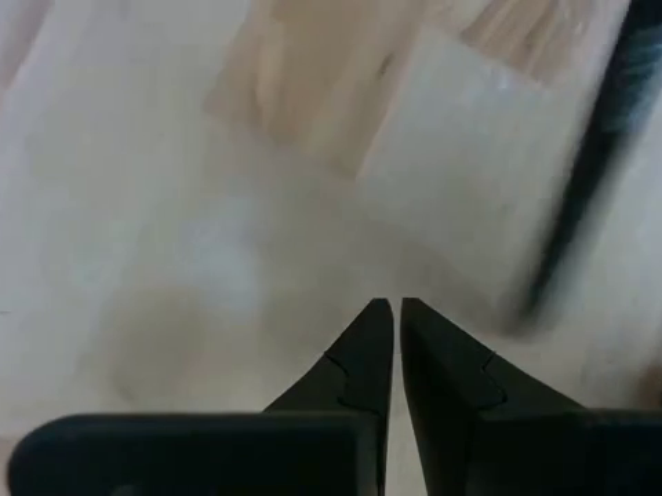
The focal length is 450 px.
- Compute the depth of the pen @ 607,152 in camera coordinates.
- approximately 122 millimetres
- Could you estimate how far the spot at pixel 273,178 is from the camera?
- approximately 118 millimetres
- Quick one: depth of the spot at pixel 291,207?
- approximately 118 millimetres
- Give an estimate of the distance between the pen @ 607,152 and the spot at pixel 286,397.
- approximately 115 millimetres
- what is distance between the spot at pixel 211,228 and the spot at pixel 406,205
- approximately 51 millimetres
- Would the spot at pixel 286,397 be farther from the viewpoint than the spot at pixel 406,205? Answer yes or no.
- no
